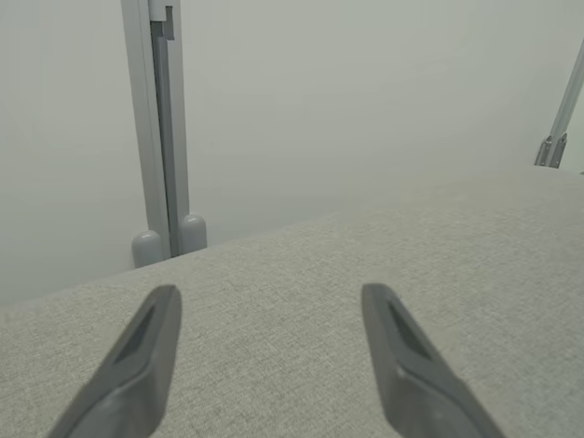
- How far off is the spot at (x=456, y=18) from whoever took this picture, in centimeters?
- About 80.1 cm
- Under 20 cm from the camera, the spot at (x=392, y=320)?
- Yes
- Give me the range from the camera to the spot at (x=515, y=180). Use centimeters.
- About 50.7 cm
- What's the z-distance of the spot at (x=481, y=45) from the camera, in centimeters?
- About 86.2 cm
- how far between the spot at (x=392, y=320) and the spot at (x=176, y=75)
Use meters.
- About 0.536 m
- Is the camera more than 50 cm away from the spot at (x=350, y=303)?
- No
